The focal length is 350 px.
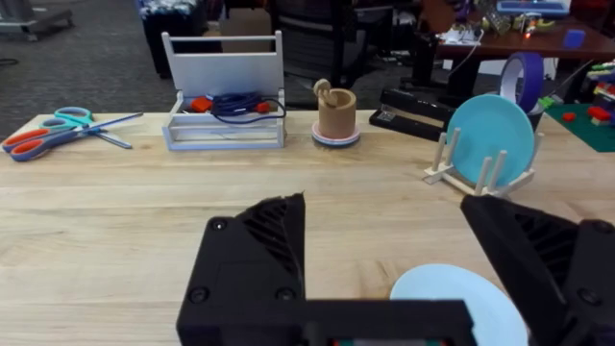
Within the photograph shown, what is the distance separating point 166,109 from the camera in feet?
8.626

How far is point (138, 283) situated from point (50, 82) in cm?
356.8

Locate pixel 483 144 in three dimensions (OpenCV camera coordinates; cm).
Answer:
(22.2, -3.9, 43.5)

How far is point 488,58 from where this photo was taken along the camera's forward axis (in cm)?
139.4

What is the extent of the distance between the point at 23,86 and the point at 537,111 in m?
3.787

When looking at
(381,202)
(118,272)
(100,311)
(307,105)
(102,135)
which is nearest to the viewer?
(100,311)

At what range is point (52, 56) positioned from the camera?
365.3cm

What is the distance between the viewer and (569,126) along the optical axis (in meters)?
0.596

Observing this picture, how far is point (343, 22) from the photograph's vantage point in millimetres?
1795

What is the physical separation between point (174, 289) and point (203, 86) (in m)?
0.364

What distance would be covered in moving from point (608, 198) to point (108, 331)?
592mm

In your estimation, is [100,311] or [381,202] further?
[381,202]

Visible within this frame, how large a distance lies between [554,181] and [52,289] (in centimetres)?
61.6

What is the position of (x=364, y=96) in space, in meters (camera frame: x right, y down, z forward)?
(0.461, -0.614, 2.693)

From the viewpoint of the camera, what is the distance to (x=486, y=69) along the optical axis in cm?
261.5

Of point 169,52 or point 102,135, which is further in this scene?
point 102,135

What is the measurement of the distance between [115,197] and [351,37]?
1770 millimetres

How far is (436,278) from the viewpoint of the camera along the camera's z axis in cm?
34.6

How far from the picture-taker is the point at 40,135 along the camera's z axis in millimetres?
563

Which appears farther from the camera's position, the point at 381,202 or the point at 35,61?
the point at 35,61

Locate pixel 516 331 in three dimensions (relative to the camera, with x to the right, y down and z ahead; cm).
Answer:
(18.1, 13.2, 29.9)

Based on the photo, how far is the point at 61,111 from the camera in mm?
651

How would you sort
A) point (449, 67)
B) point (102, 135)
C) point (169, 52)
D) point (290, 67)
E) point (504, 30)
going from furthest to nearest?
point (449, 67) > point (290, 67) > point (504, 30) > point (102, 135) > point (169, 52)
